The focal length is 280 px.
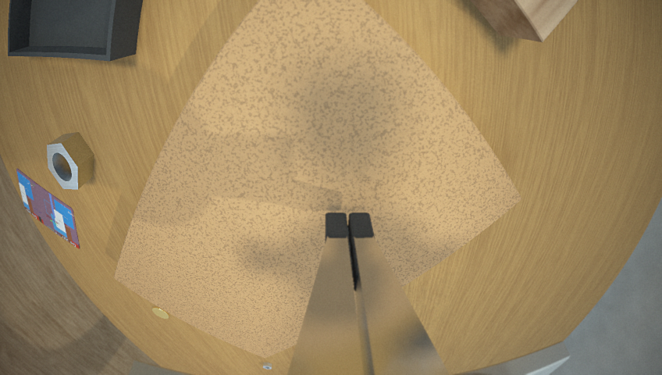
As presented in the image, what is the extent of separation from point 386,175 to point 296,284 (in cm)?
8.3

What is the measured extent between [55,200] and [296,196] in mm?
214

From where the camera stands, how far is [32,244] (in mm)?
281

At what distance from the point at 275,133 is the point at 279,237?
53 mm

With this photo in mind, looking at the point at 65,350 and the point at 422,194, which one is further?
the point at 65,350

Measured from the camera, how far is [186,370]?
12.35 inches

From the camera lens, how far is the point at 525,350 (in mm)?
298

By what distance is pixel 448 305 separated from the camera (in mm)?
205

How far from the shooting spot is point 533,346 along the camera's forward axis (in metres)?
0.294

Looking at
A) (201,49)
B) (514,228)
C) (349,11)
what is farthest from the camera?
(514,228)

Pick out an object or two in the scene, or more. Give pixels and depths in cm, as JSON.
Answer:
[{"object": "box", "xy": [299, 158], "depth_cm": 11.0}, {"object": "nut", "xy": [75, 158], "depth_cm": 11.4}, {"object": "coin", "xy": [160, 312], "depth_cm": 21.6}, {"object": "card", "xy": [48, 209], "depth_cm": 15.4}]

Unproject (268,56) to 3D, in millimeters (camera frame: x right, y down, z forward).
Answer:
(-22, -46, 88)

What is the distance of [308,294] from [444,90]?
0.131m

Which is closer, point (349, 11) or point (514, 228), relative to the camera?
point (349, 11)

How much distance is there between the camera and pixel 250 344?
19.9cm

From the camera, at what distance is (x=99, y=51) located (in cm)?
8.7

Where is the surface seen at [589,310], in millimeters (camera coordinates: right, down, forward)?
(388, 185, 259)

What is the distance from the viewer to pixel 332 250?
0.297 feet
